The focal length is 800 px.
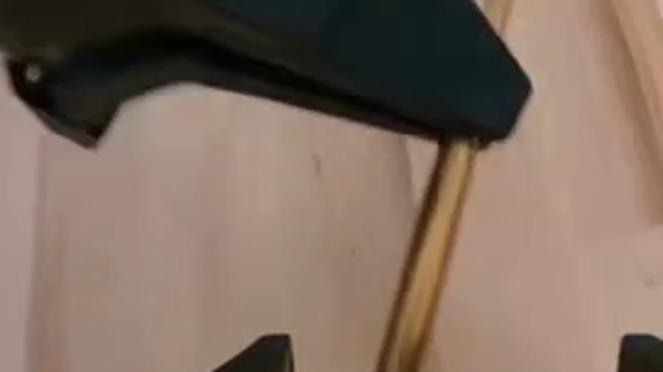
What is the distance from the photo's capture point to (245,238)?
0.894 feet

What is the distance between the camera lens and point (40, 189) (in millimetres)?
307

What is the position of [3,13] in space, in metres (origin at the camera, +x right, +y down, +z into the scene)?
(-0.044, -0.023, 0.112)

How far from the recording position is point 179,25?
123 mm

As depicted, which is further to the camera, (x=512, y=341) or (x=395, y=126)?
(x=512, y=341)

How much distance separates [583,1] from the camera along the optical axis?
0.277 meters

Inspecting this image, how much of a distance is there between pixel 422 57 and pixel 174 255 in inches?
6.84

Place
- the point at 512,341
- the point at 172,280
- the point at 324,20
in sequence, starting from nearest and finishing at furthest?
the point at 324,20 → the point at 512,341 → the point at 172,280

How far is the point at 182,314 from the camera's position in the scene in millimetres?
267

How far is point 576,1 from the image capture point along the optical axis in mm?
278

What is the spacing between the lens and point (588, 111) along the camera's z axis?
25.7cm

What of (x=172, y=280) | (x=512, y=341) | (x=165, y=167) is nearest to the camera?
(x=512, y=341)

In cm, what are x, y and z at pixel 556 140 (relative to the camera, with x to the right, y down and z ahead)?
(7.4, -1.5, 25.6)

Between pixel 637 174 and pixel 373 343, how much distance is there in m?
0.098

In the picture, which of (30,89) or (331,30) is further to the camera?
(30,89)

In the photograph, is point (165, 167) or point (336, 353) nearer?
point (336, 353)

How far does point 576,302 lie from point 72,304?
6.67 inches

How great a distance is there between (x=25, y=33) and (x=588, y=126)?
18.6cm

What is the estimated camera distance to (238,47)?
0.411 ft

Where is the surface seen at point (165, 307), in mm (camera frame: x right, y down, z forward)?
(-55, 41, 270)

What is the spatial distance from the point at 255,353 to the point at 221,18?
4.9 cm

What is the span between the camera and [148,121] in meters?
0.307

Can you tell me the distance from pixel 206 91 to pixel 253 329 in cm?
9.7
